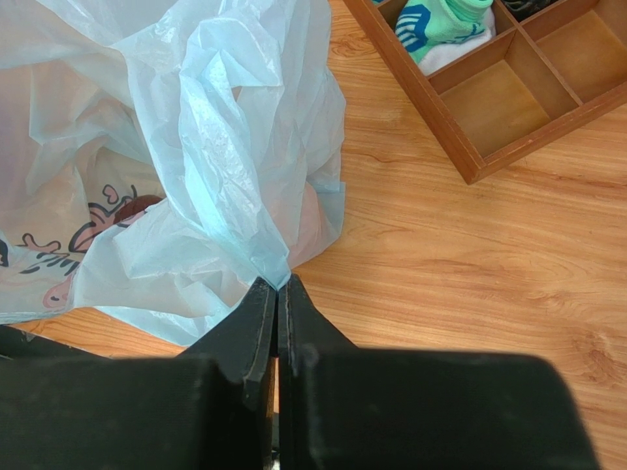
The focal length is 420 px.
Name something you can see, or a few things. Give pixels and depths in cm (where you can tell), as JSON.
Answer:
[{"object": "wooden tray", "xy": [507, 102], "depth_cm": 39.1}, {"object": "plastic bag", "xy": [60, 147]}]

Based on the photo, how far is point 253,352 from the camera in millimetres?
80

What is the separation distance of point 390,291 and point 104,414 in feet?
1.20

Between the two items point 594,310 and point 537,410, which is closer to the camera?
point 537,410

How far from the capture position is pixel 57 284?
1.078 feet

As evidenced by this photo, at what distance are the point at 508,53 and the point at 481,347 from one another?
0.844 feet

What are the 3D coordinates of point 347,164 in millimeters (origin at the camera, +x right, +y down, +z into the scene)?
(31, -67, 409)

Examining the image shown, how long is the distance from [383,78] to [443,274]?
197 mm

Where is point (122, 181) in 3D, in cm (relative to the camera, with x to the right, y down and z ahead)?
(-19.9, -5.5, 42.1)

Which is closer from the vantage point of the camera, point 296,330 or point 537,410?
point 537,410

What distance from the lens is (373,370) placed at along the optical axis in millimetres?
34

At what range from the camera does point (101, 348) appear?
1.375ft

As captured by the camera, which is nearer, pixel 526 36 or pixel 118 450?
pixel 118 450

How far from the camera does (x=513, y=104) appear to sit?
39.0cm

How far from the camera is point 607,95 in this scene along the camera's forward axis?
334mm

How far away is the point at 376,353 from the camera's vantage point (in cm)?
3.6

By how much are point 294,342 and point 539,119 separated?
38.0 cm

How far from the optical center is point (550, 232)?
14.60 inches
